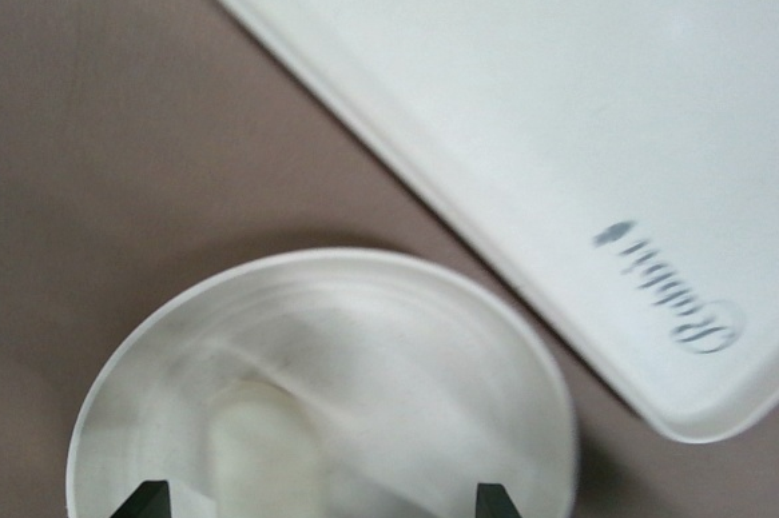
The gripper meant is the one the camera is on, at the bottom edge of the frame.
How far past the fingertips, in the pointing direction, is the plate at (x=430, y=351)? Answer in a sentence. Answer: In the gripper's forward direction, the gap from the tips to the plate measures 4.3 centimetres.
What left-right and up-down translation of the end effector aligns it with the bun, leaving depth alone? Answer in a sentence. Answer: To face the bun head-on, the hand should translate 2.6 centimetres to the left and 0.4 centimetres up.
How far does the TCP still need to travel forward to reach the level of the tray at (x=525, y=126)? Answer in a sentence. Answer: The forward distance from the fingertips along the approach axis to the tray is 3.3 centimetres.
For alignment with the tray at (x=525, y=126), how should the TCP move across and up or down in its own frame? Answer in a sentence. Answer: The sideways and vertical offset from the gripper's axis to the tray at (x=525, y=126) is 7.1 centimetres to the right and 12.9 centimetres up.
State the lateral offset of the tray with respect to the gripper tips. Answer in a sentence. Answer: The horizontal offset in the image from the tool tip to the tray is 7.1 centimetres to the right.
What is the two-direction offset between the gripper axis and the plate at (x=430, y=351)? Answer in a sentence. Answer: Aligning the claw with the plate at (x=430, y=351) in the gripper's own frame takes 4.0 centimetres to the right and 4.6 centimetres up.
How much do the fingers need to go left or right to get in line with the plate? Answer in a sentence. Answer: The sideways correction needed to align the end effector with the plate is 4.0 centimetres to the right.
